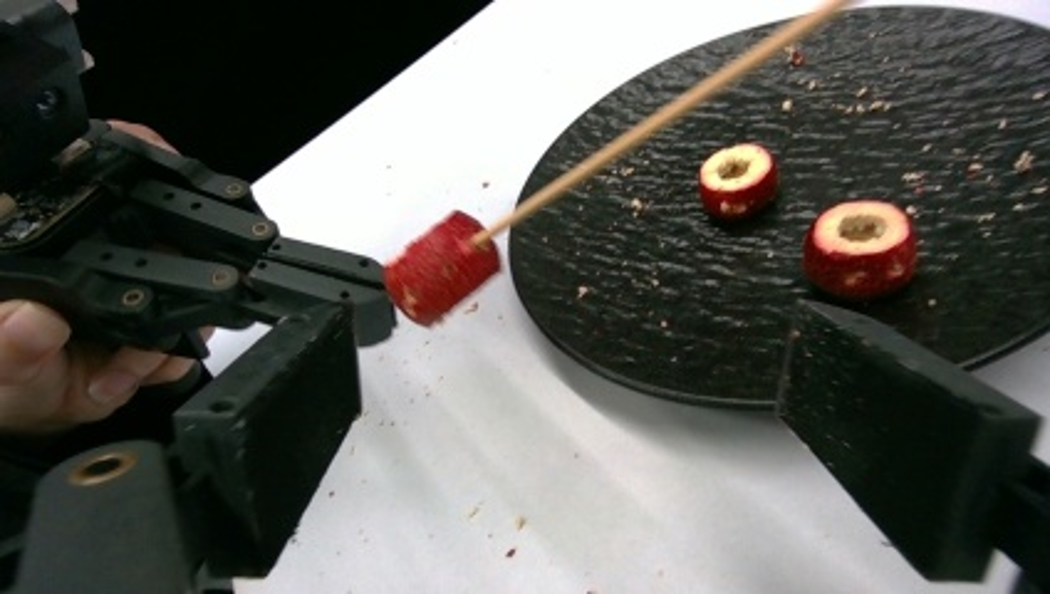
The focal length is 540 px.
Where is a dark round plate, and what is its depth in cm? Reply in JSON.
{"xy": [905, 117], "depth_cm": 20.3}
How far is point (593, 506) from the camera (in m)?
0.17
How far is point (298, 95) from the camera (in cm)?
84.1
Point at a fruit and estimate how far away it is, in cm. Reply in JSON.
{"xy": [858, 243], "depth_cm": 15.5}
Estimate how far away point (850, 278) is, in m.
0.16
